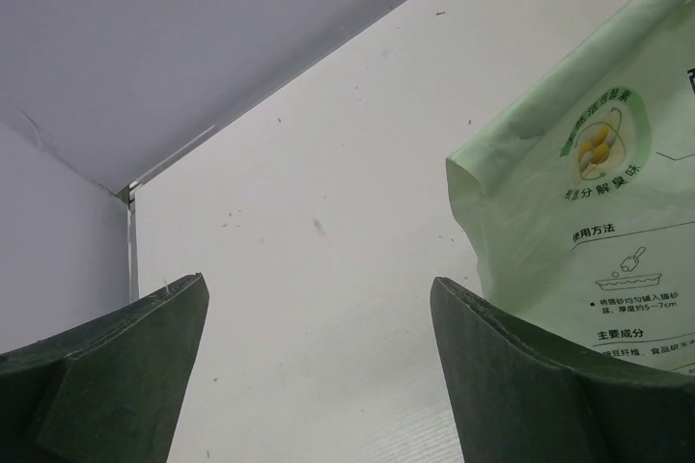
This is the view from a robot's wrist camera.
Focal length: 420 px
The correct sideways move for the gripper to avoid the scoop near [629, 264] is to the left.
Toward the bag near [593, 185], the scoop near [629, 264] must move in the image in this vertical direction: up.
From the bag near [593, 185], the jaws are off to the left as seen in the photo.
